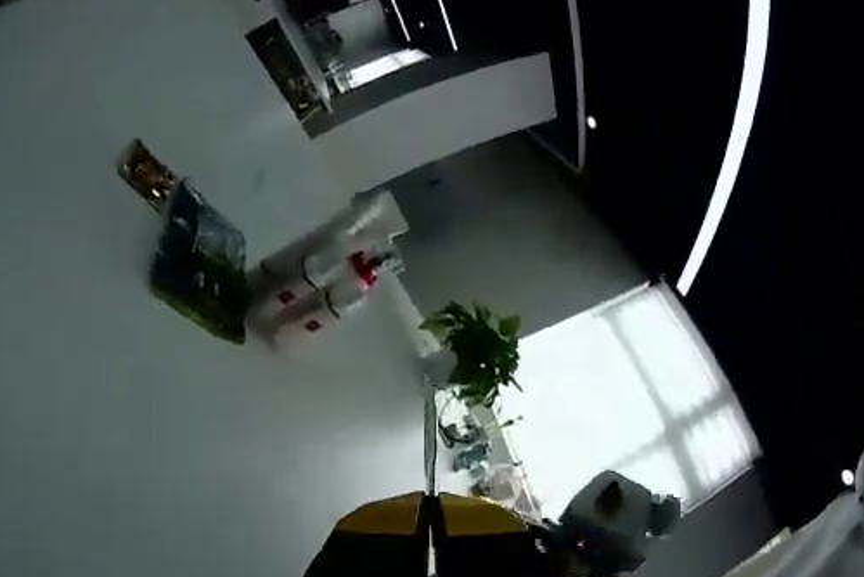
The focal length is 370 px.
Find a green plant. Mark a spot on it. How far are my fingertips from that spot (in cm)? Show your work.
Where the fingertips would meet: at (420, 466), depth ≈ 12.4 cm
Green plant: at (482, 338), depth ≈ 122.0 cm
Ahead = object depth − fingertip depth = 122.0 − 12.4 = 109.6 cm
Right of the fingertips ≈ 18.5 cm
Down from the fingertips ≈ -0.5 cm
Straight-line distance = √(ahead² + right² + down²) = √(109.6² + 18.5² + (-0.5)²) = 111.2 cm
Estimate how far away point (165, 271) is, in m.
0.24
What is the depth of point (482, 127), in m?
2.70
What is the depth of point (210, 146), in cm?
36.9
